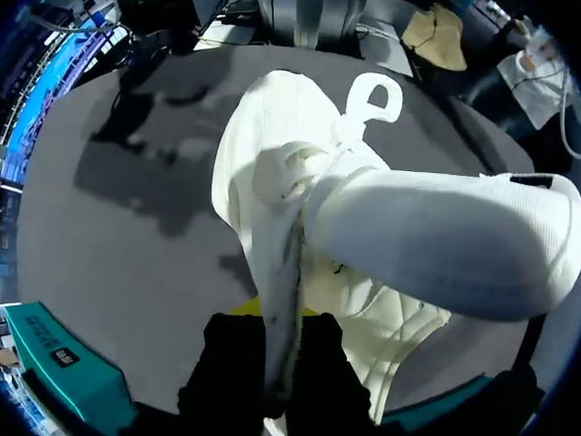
Determine whether the spot at (x=231, y=92) is positioned farther from the camera than the spot at (x=136, y=259). Answer in JSON.
Answer: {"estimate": true}
Determine whether the spot at (x=165, y=129) is positioned farther from the camera than the spot at (x=179, y=357). Answer in JSON.
Answer: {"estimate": true}
For the log: distance between the spot at (x=165, y=129) and the spot at (x=136, y=259)? Use mm. Answer in JSON.
Answer: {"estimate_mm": 196}
For this image, determine the depth of the spot at (x=157, y=188). Use mm. Answer in JSON.
Answer: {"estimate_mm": 242}
